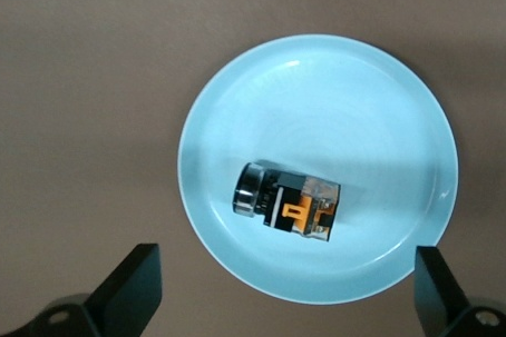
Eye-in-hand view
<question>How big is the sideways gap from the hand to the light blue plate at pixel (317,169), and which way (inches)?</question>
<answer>Just about 0.5 inches right.</answer>
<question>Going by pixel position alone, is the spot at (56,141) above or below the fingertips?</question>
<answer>The spot at (56,141) appears above the fingertips in the photo.</answer>
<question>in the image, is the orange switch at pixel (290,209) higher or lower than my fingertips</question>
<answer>The orange switch at pixel (290,209) is higher in the image.</answer>
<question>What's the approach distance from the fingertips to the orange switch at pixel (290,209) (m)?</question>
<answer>0.107 meters or so.</answer>
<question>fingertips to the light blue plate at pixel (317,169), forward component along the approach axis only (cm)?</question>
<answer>Around 13.7 centimeters forward.</answer>
